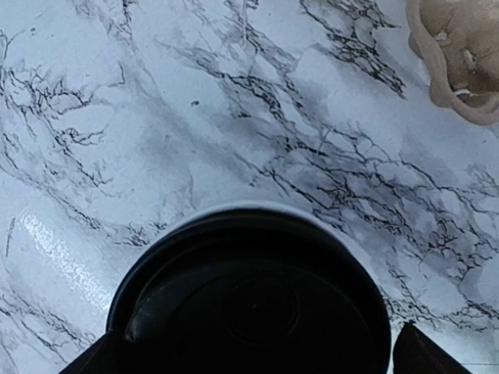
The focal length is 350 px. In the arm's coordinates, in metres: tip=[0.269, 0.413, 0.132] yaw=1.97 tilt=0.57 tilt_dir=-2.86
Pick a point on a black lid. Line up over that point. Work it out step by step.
Black lid: at (251, 319)
Going straight down, the gripper lands at: (261, 352)
Offset right in the picture ≈ -0.004 m
Offset up in the picture ≈ 0.015 m
Picture right, in the arm's axes = (cos(yaw), sin(yaw)) = (cos(1.97), sin(1.97)) = (-0.389, 0.921)
Picture up, in the arm's axes = (-sin(yaw), cos(yaw)) = (-0.921, -0.389)
Move = offset right · picture right + offset up · picture up = -0.004 · (-0.389, 0.921) + 0.015 · (-0.921, -0.389) = (-0.012, -0.010) m
Target = tip + move = (0.269, 0.413) + (-0.012, -0.010) = (0.257, 0.403) m
Length of the move = √((-0.012)² + (-0.010)²) = 0.016 m
Lined up to begin with (within 0.02 m)? 0.016 < 0.02, so yes
